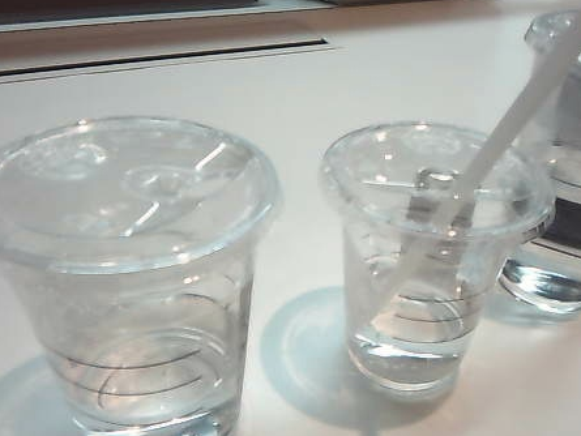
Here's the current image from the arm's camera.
Prompt: With the camera held level facing south, which way from centre lies the cup, east or west?
Response: East.

Prompt: Is a leftward sweep from the image centre the one that risks meeting the cup?
Response: Yes.

